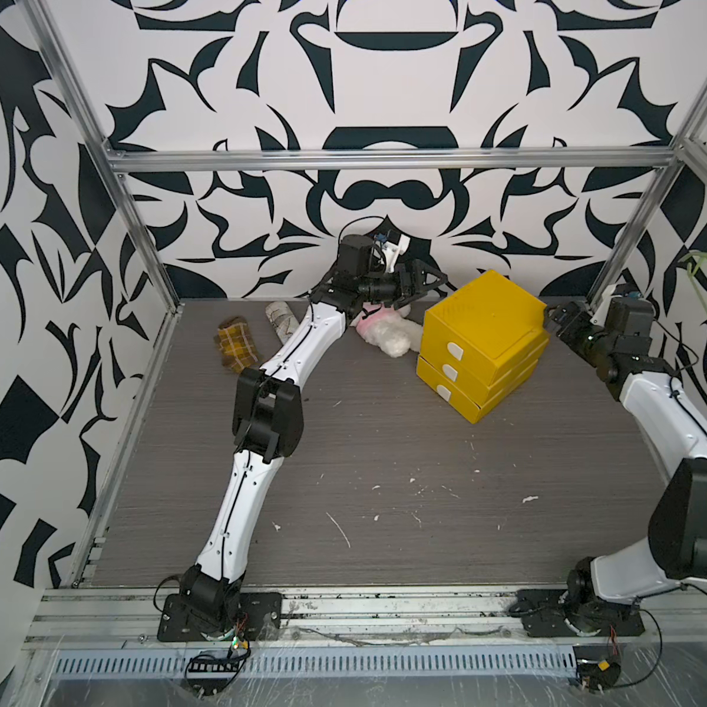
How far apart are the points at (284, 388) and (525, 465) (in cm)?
57.3
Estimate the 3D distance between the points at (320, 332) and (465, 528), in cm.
47.4
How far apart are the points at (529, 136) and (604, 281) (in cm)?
48.3
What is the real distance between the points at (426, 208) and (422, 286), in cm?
31.7
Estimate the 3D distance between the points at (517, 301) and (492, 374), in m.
0.18
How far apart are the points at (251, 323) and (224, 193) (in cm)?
32.9
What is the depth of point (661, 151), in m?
0.94
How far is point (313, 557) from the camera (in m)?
0.82
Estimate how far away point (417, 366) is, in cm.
104.9
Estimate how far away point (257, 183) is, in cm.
100.0
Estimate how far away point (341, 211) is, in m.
1.06
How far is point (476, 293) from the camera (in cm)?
93.5
